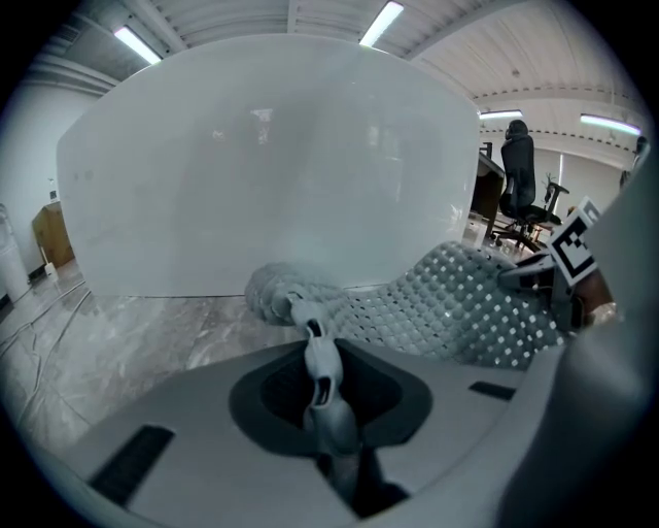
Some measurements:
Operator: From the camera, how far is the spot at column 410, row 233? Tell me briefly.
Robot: About 14.7 inches.
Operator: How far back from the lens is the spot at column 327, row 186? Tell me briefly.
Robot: Roughly 11.2 inches from the viewpoint.
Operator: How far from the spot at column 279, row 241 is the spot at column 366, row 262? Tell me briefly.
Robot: roughly 8.2 inches
